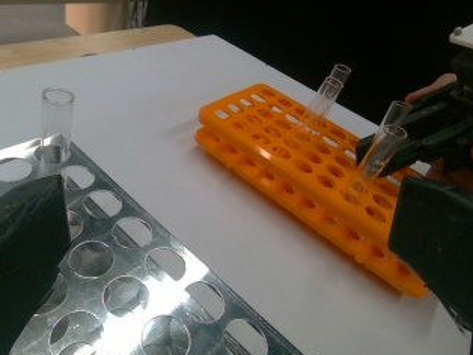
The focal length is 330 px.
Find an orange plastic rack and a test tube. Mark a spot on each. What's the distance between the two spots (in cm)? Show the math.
Orange plastic rack: at (297, 169), depth: about 27.5 cm
Test tube: at (57, 97), depth: about 16.3 cm
Difference in the image plane: about 15.9 cm
Depth difference = 27.5 - 16.3 = 11.2 cm
Distance = sqrt(difference in the image plane^2 + depth difference^2) = sqrt(15.9^2 + 11.2^2) = 19.4 cm
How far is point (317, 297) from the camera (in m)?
0.243
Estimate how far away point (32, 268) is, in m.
0.070
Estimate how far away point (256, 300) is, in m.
0.229
